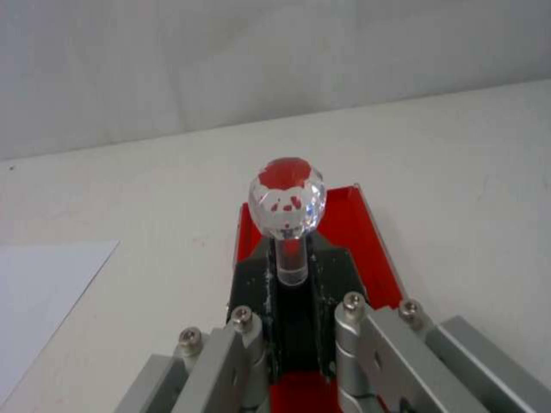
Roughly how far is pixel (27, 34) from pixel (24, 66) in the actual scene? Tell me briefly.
From pixel (27, 34) to pixel (24, 66) it is 0.033m.
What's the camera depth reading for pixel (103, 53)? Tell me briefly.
The camera is separated from pixel (103, 53) by 0.335m.
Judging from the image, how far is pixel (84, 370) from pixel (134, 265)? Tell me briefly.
Taking depth into account, pixel (84, 370) and pixel (134, 265) are 0.064m apart.
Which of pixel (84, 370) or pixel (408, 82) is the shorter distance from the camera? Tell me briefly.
Weighing pixel (84, 370) against pixel (408, 82) for camera distance, the nearer is pixel (84, 370).
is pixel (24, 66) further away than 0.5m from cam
No
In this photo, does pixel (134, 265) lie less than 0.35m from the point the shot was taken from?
Yes
